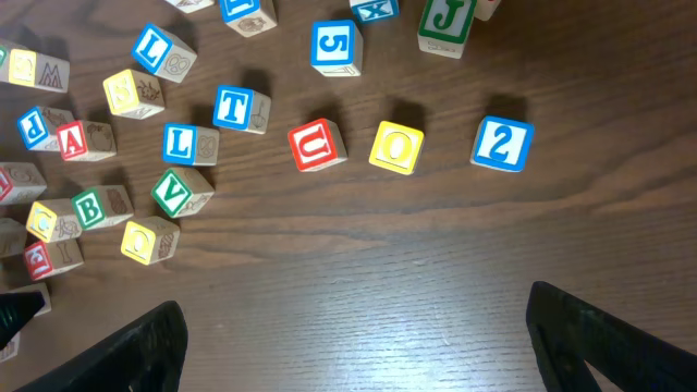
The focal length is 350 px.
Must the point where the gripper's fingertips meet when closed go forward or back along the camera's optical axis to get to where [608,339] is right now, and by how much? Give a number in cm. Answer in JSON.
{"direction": "back", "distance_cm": 2.8}

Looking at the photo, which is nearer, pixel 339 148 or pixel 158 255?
pixel 339 148

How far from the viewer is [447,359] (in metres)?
0.263

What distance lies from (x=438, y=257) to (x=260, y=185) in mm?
152

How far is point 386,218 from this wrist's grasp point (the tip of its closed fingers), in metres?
0.177

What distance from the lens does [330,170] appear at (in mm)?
277

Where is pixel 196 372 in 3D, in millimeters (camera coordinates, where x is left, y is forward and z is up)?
(136, 321, -163)

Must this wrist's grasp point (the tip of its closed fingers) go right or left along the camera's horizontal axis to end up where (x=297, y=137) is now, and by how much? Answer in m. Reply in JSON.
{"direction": "left", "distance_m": 0.033}

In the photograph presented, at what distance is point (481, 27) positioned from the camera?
24.4 cm

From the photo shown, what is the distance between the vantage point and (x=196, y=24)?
0.979ft

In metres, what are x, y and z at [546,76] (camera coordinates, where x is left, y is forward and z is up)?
(-0.135, 0.236, 0.079)

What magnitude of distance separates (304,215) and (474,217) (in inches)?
5.08

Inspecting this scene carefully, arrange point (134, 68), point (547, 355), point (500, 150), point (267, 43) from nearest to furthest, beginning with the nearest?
point (547, 355) → point (500, 150) → point (267, 43) → point (134, 68)

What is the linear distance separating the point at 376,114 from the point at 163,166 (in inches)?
7.69

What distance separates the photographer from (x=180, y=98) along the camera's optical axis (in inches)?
12.07

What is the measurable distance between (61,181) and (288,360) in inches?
11.15

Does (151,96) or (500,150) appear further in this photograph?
(151,96)

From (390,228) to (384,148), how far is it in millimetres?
65

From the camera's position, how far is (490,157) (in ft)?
0.718

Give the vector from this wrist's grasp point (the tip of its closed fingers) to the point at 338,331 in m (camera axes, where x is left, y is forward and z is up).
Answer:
(0.005, 0.189, -0.075)

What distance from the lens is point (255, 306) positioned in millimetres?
301

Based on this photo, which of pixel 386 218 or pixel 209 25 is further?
pixel 209 25

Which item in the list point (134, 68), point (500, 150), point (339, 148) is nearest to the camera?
point (500, 150)

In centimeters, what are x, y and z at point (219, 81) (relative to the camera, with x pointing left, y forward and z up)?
(10.5, 29.6, 9.5)

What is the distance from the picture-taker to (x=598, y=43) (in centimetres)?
22.7

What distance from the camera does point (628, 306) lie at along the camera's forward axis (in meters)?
0.231

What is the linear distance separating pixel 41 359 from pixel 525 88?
52.2cm
